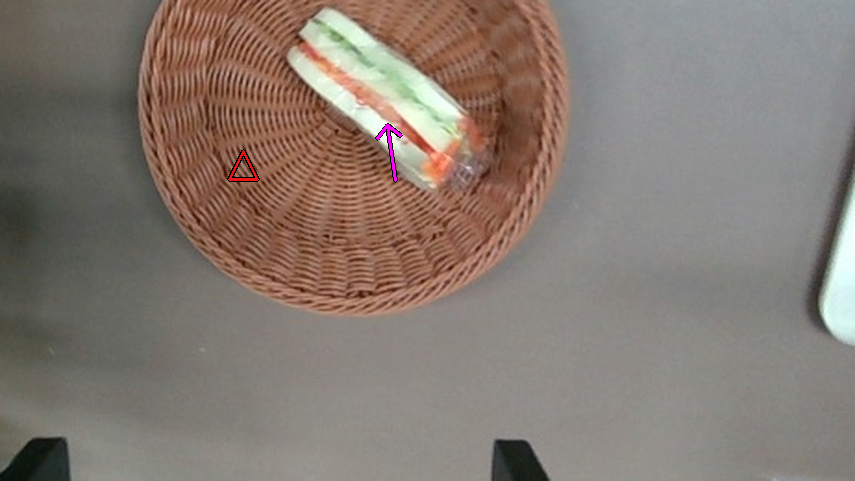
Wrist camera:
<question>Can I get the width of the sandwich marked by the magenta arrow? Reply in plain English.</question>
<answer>Measured across, the sandwich marked by the magenta arrow comes to 5.1 centimetres.</answer>
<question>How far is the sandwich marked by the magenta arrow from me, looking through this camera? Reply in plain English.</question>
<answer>The distance from the camera to the sandwich marked by the magenta arrow is 43.9 centimetres.</answer>
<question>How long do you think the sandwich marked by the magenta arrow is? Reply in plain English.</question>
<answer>The span of the sandwich marked by the magenta arrow along its longest direction is 16.6 centimetres.</answer>
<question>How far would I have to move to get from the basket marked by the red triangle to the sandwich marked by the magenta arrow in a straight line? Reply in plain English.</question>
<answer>In the real scene, the basket marked by the red triangle and the sandwich marked by the magenta arrow are separated by 15.3 centimetres, point to point.</answer>
